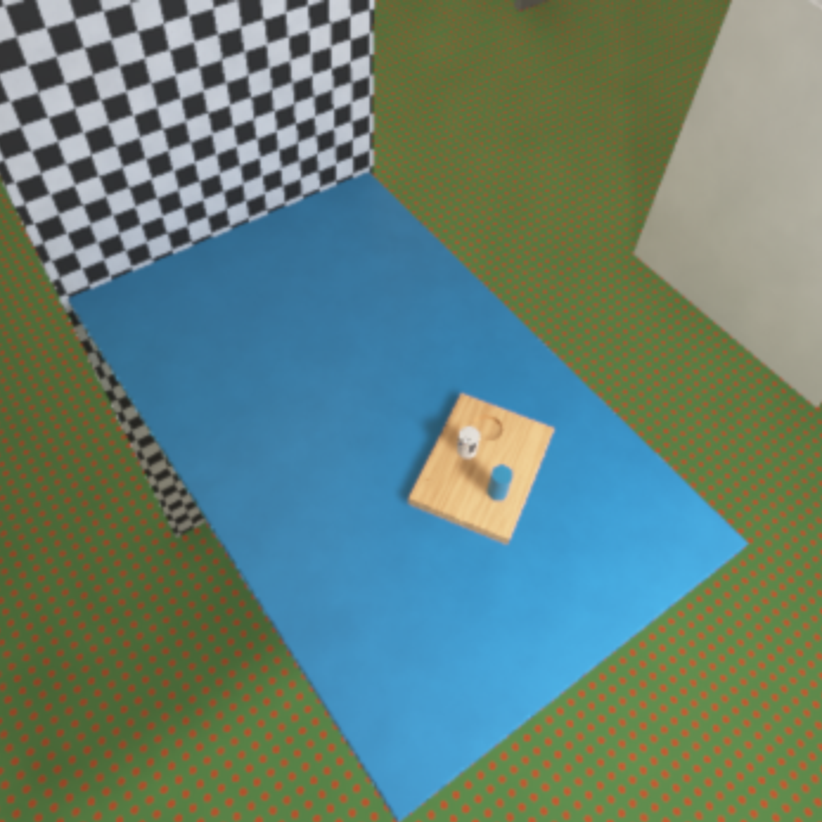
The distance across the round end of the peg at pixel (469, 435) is 3.0 cm.
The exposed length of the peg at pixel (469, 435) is 4.0 cm.
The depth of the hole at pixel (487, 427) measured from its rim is 1.0 cm.
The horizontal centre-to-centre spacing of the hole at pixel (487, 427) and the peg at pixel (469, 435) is 5.2 cm.
